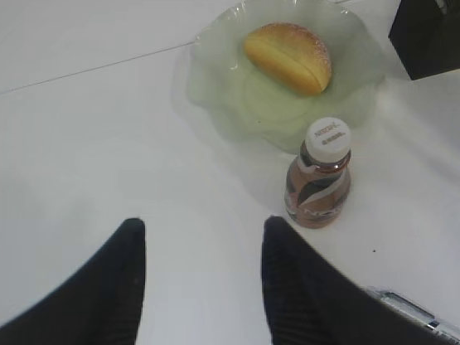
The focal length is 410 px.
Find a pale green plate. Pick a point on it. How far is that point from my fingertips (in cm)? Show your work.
Where the fingertips would meet: at (203, 246), depth ≈ 12.0 cm
Pale green plate: at (249, 104), depth ≈ 50.9 cm
Ahead = object depth - fingertip depth = 50.9 - 12.0 = 38.9 cm
Right of the fingertips ≈ 6.5 cm
Down from the fingertips ≈ -7.5 cm
Straight-line distance = sqrt(ahead^2 + right^2 + down^2) = sqrt(38.9^2 + 6.5^2 + (-7.5)^2) = 40.1 cm
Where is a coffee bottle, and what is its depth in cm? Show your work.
Position in the image: (319, 181)
Opposite edges: (288, 169), (349, 175)
Apparent size = sqrt((349 - 288)^2 + (175 - 169)^2) = 61 px
Real size ≈ 5.2 cm
Depth = focal length * real size / apparent size = 410 * 5.2 / 61 = 35.0 cm
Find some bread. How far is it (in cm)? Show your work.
Position in the image: (286, 51)
Opposite edges: (253, 30), (330, 77)
Apparent size = sqrt((330 - 253)^2 + (77 - 30)^2) = 90 px
Real size ≈ 10.9 cm
Depth = focal length * real size / apparent size = 410 * 10.9 / 90 = 49.7 cm
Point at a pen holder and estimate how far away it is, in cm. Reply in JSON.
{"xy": [423, 36], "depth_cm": 44.1}
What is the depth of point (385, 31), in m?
0.53
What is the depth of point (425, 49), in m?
0.45
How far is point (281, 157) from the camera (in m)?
0.47
